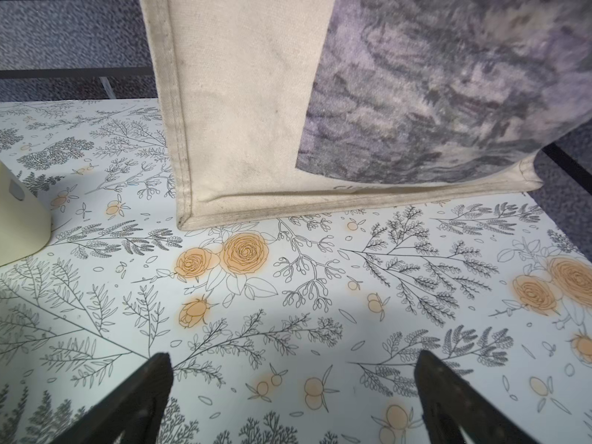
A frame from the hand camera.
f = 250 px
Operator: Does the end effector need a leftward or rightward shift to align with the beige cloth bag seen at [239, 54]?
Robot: left
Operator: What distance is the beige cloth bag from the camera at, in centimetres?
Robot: 13.9
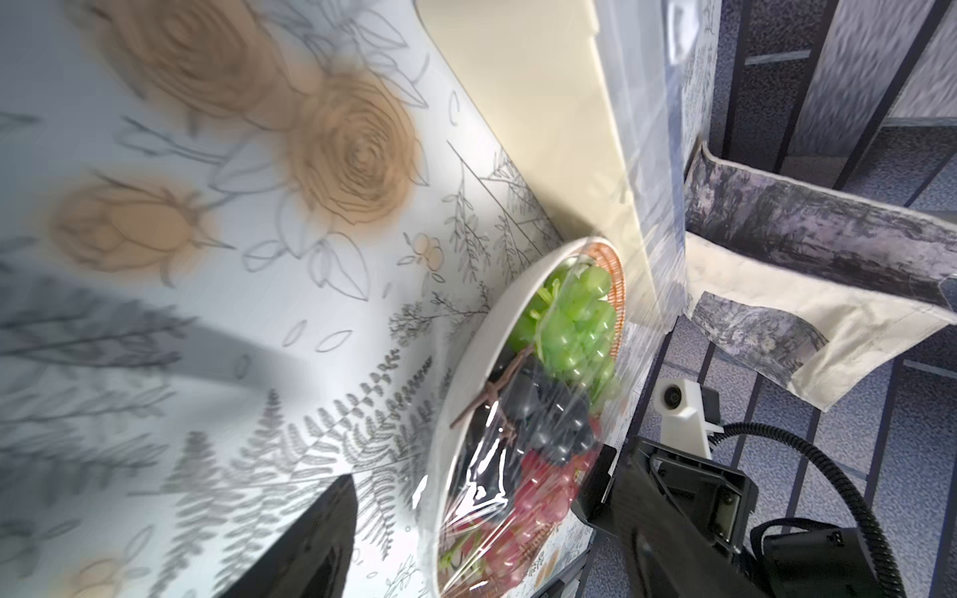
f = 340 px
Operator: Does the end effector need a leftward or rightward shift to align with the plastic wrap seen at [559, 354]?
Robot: right
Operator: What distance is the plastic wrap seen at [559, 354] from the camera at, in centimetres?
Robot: 17.3
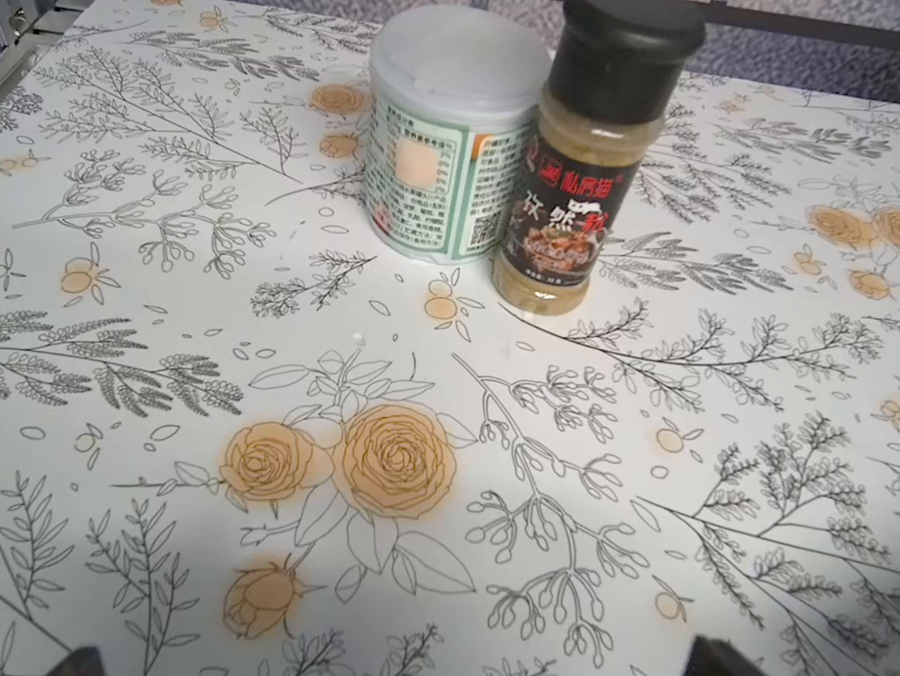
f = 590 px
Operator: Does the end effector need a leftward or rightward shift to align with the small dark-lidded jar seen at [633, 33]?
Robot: right
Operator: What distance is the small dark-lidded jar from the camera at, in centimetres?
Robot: 16.0
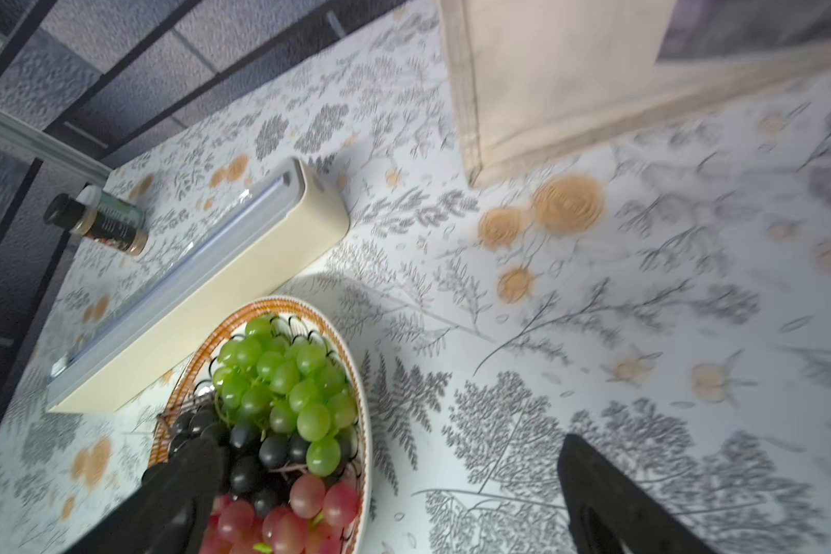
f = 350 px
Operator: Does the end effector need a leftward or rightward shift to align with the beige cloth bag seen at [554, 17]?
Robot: right
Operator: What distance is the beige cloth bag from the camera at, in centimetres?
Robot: 15.7
